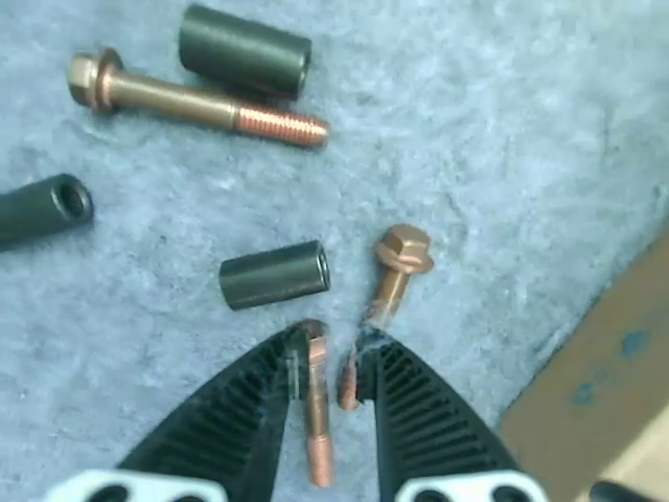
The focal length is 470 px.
- Find the depth of pixel (252, 372). Measure in centimetres.
- 10.7 cm
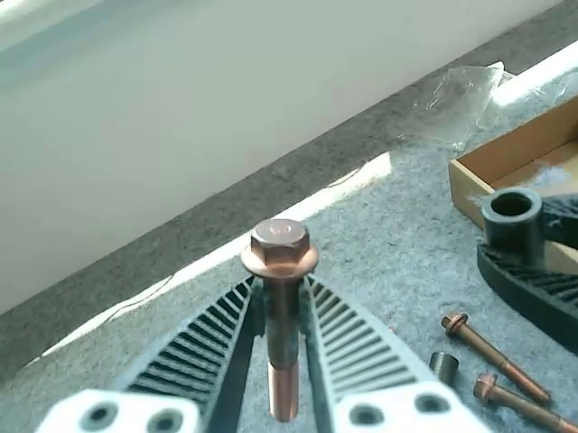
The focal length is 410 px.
- Find the depth of pixel (246, 195). Measure in centimetres.
- 50.1 cm
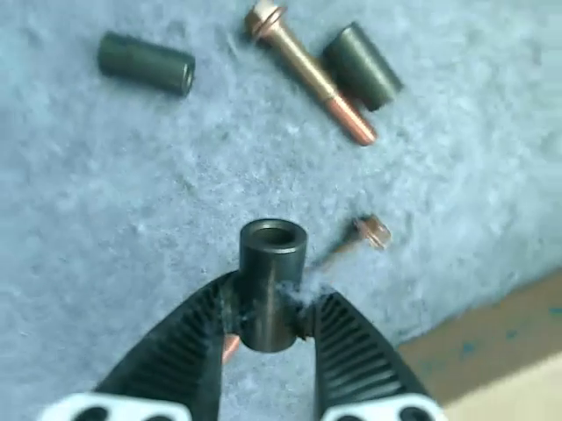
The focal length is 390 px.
- Find the depth of the carpet at (105, 175). Measure in centimetres.
- 18.4 cm
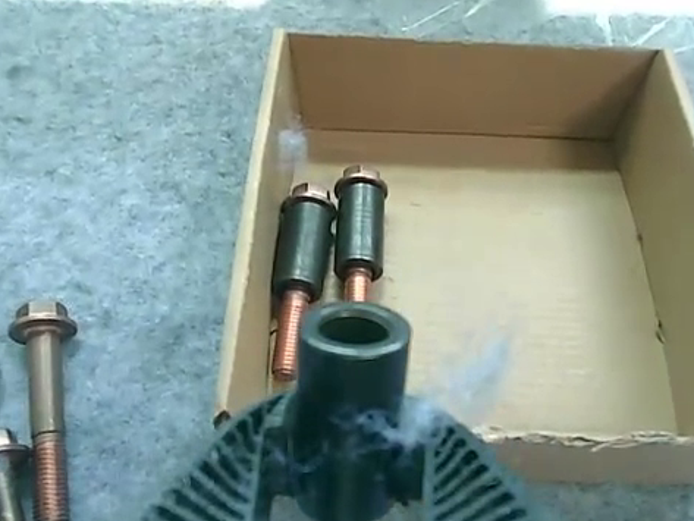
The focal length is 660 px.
- Find the depth of the black sleeve at (357, 372). Measure in centimetres.
- 10.6 cm
